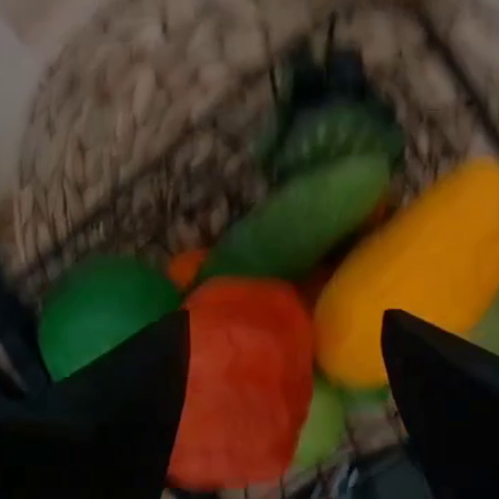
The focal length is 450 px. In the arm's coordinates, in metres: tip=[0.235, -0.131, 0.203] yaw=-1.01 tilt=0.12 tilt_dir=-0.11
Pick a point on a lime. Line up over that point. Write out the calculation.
Lime: at (101, 312)
Going straight down, the gripper lands at: (258, 243)
Error right in the image ~ -0.067 m
Error up in the image ~ -0.024 m
Image right, in the arm's axes = (cos(yaw), sin(yaw)) = (cos(-1.01), sin(-1.01)) = (0.532, -0.847)
Image up, in the arm's axes = (-sin(yaw), cos(yaw)) = (0.847, 0.532)
Move = error right * image right + error up * image up = -0.067 * (0.532, -0.847) + (-0.024) * (0.847, 0.532) = (-0.056, 0.044) m
New position = tip + move = (0.235, -0.131) + (-0.056, 0.044) = (0.179, -0.087) m
Distance to move = sqrt((-0.056)**2 + 0.044**2) = 0.071 m
Lined up to begin with (within 0.02 m)? 0.071 >= 0.02, so no
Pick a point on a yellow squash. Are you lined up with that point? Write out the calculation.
Yellow squash: at (427, 270)
Going straight down, the gripper lands at: (258, 243)
Error right in the image ~ 0.065 m
Error up in the image ~ -0.005 m
Image right, in the arm's axes = (cos(yaw), sin(yaw)) = (cos(-1.01), sin(-1.01)) = (0.532, -0.847)
Image up, in the arm's axes = (-sin(yaw), cos(yaw)) = (0.847, 0.532)
Move = error right * image right + error up * image up = 0.065 * (0.532, -0.847) + (-0.005) * (0.847, 0.532) = (0.030, -0.058) m
New position = tip + move = (0.235, -0.131) + (0.030, -0.058) = (0.265, -0.189) m
Distance to move = sqrt(0.030**2 + (-0.058)**2) = 0.065 m
Lined up (within 0.02 m)? 0.065 >= 0.02, so no
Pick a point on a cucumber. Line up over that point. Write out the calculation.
Cucumber: at (309, 208)
Going straight down, the gripper lands at: (258, 243)
Error right in the image ~ 0.021 m
Error up in the image ~ 0.016 m
Image right, in the arm's axes = (cos(yaw), sin(yaw)) = (cos(-1.01), sin(-1.01)) = (0.532, -0.847)
Image up, in the arm's axes = (-sin(yaw), cos(yaw)) = (0.847, 0.532)
Move = error right * image right + error up * image up = 0.021 * (0.532, -0.847) + 0.016 * (0.847, 0.532) = (0.025, -0.009) m
New position = tip + move = (0.235, -0.131) + (0.025, -0.009) = (0.260, -0.140) m
Distance to move = sqrt(0.025**2 + (-0.009)**2) = 0.027 m
Lined up to begin with (within 0.02 m)? 0.027 >= 0.02, so no
